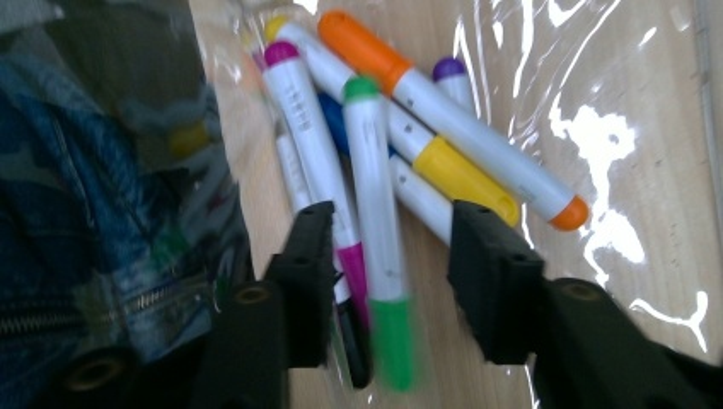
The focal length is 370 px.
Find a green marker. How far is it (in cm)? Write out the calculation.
Position in the image: (365, 106)
Edges: (361, 236), (399, 232)
Size in the image = sqrt((399 - 361)^2 + (236 - 232)^2) = 38 px
Actual size ≈ 1.5 cm
Depth = focal length * actual size / size in the image = 370 * 1.5 / 38 = 14.6 cm
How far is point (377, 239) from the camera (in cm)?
15.1
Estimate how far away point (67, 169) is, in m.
0.22
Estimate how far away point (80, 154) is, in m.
0.23
